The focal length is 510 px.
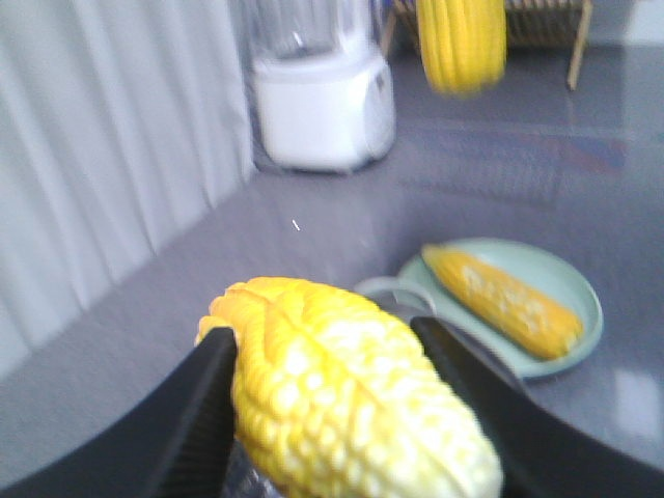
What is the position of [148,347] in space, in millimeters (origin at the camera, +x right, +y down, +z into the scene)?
(-176, 120, 534)

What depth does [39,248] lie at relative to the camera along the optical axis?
62.5 centimetres

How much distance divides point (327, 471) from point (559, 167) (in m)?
0.766

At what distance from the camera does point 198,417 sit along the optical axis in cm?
8.0

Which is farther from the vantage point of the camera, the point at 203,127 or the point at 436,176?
the point at 203,127

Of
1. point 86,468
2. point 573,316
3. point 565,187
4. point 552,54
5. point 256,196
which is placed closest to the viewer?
point 86,468

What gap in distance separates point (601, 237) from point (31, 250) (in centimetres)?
67.8

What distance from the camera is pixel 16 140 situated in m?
0.586

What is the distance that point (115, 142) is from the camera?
27.98 inches

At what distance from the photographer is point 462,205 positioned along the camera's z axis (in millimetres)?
688

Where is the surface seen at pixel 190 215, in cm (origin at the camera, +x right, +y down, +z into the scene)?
(-19.4, -2.4, 77.6)

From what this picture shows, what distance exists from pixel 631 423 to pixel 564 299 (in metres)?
0.152

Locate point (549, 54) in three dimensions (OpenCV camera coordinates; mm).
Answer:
(488, -374, 1080)

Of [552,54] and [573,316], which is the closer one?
[573,316]

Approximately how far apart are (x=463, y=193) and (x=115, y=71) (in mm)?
501

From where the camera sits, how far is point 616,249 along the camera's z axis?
1.921 ft

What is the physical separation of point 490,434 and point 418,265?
52.3cm

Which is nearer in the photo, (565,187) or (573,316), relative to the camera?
(573,316)

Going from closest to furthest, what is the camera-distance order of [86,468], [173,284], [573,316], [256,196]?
[86,468] < [573,316] < [173,284] < [256,196]

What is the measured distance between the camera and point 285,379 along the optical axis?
0.082 m

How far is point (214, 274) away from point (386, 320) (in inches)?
21.06

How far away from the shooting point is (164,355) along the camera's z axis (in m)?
0.521

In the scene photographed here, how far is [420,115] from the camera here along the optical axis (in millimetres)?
941
